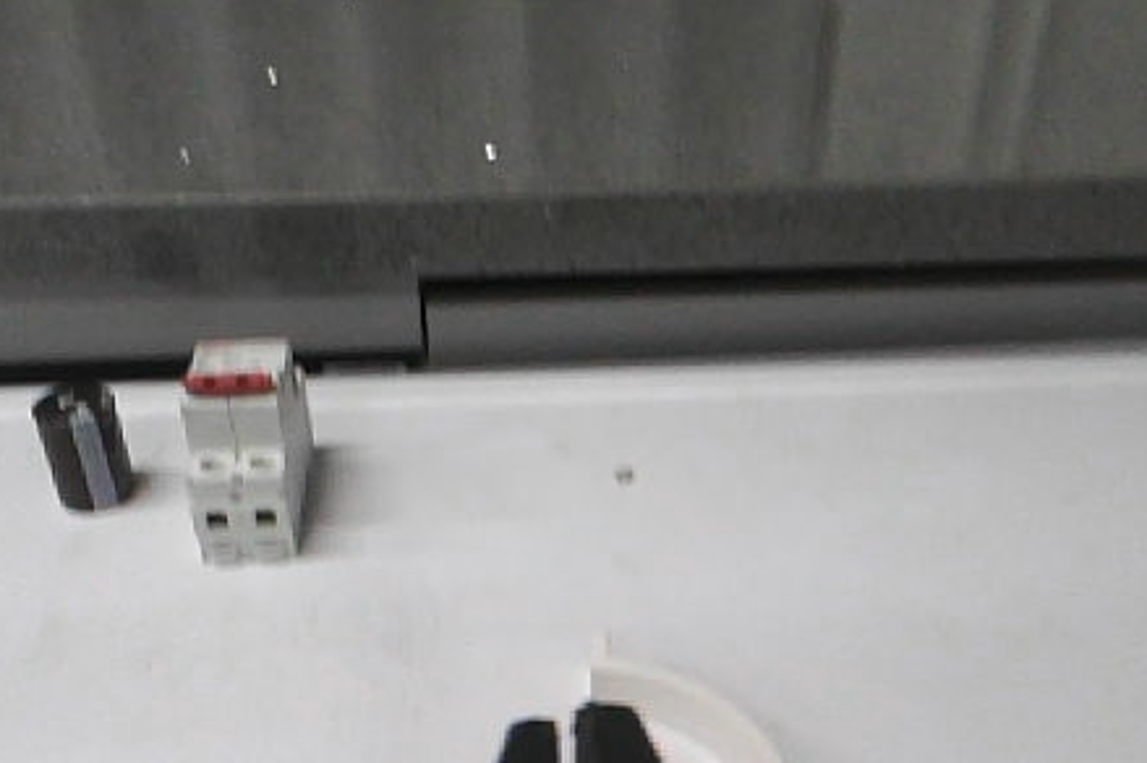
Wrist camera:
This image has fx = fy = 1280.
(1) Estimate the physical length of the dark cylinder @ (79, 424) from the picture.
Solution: Approximately 1.9 in
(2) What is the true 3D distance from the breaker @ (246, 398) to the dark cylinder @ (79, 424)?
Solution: Approximately 3.0 in
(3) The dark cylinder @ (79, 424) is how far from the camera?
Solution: Approximately 19.4 in
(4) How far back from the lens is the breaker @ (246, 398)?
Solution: Approximately 18.3 in
